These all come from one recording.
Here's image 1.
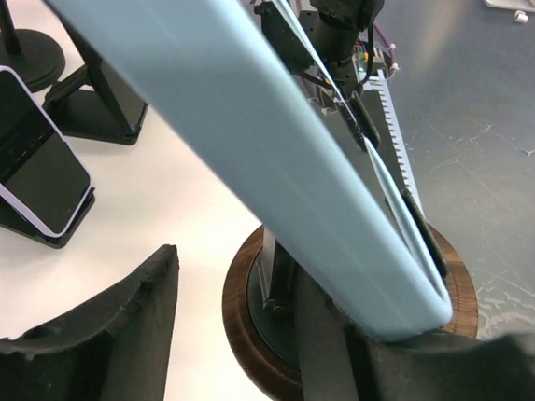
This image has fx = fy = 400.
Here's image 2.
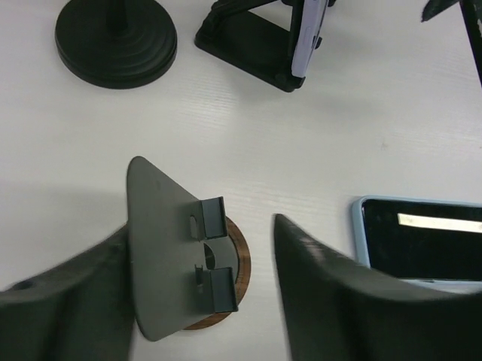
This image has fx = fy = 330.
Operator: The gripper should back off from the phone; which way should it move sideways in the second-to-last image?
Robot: Right.
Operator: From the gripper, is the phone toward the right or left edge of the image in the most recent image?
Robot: Right.
